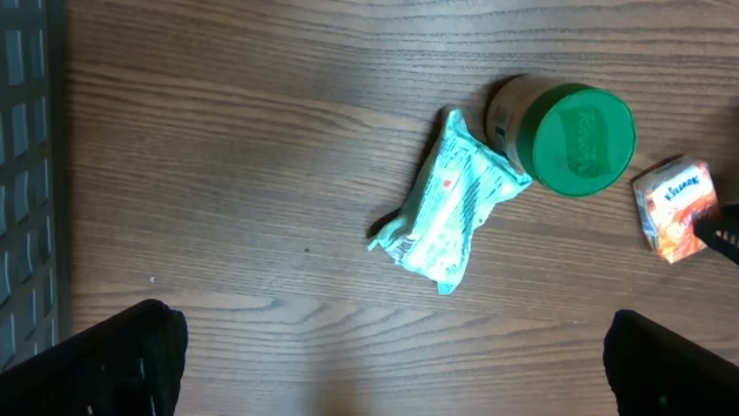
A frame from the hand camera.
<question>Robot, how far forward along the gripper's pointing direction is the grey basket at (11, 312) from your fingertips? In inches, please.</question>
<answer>4.1in.</answer>
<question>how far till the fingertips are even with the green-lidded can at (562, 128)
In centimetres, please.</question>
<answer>16.8cm.</answer>
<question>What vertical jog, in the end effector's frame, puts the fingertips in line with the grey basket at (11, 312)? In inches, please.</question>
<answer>Down by 3.9in.</answer>
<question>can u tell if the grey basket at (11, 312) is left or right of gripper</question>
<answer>Left.</answer>
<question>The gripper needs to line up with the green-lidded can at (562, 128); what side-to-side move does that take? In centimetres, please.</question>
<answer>Right by 9.6cm.</answer>
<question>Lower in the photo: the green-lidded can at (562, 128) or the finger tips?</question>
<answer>The finger tips.</answer>
